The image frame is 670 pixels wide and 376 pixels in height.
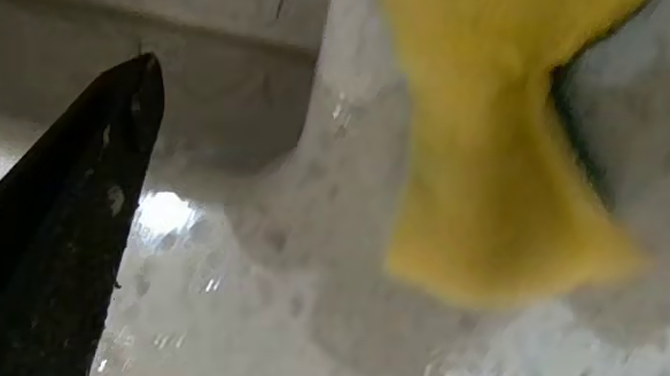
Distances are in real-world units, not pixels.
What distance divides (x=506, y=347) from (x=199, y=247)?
65mm

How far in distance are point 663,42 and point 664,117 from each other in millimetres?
15

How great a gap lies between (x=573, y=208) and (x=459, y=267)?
0.02 m

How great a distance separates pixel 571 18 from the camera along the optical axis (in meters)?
0.12

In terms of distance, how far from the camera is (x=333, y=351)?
155 mm

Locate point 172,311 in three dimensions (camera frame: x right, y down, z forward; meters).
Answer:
(-0.033, 0.025, 0.157)

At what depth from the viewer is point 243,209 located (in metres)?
0.15

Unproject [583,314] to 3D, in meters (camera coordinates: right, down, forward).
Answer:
(0.050, 0.025, 0.149)

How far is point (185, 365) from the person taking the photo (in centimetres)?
15.9

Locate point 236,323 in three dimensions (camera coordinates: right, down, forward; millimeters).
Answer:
(-20, 27, 156)

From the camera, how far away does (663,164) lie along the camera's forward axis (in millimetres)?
143

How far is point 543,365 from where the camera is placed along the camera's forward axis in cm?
15.1

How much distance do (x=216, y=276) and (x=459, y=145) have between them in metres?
0.06

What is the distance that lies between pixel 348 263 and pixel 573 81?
57 millimetres

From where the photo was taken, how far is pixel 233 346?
0.16 m

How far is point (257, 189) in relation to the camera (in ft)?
0.50

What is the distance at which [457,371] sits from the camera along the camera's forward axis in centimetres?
15.3

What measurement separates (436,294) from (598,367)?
0.04 metres
